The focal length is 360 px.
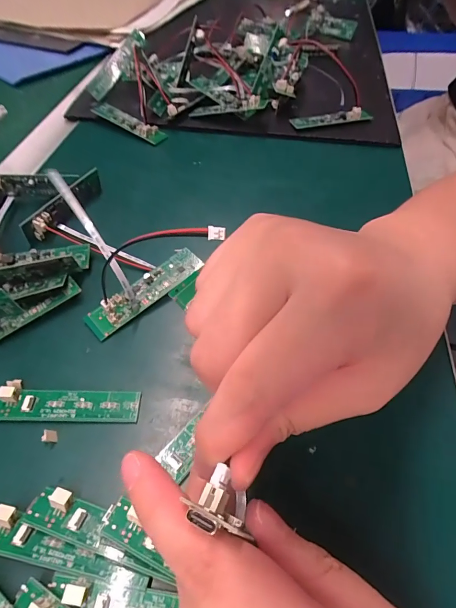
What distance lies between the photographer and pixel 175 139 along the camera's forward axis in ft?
1.236

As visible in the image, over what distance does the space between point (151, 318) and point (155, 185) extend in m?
0.155

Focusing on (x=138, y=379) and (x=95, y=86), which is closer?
(x=138, y=379)

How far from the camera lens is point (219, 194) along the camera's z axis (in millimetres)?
325

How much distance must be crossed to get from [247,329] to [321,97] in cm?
44.2

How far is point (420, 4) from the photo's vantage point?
6.639 feet

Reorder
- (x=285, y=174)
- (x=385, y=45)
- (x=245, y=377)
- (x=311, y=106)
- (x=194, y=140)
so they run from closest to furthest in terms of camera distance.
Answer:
(x=245, y=377) → (x=285, y=174) → (x=194, y=140) → (x=311, y=106) → (x=385, y=45)

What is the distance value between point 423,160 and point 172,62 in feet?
1.377

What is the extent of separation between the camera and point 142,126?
0.364 meters

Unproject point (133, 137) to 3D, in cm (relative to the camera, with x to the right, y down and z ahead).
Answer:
(-9.8, -17.4, 37.1)

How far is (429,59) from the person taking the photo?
105.2 cm

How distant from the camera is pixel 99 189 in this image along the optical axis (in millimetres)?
313

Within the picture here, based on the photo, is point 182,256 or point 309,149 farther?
point 309,149

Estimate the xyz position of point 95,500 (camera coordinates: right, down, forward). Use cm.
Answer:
(-6.5, 9.7, 17.5)

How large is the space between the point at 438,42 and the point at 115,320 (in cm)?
125.2

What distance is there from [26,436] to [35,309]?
8.1cm

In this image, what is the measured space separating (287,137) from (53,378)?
0.320 meters

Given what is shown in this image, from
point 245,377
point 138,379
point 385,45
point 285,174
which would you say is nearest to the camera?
point 245,377

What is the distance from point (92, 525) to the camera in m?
0.164

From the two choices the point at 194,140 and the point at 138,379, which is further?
the point at 194,140

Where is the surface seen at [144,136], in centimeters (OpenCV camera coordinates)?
(-8.6, -17.3, 36.8)

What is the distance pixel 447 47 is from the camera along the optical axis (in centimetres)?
101.3

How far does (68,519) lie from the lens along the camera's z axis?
0.165 m
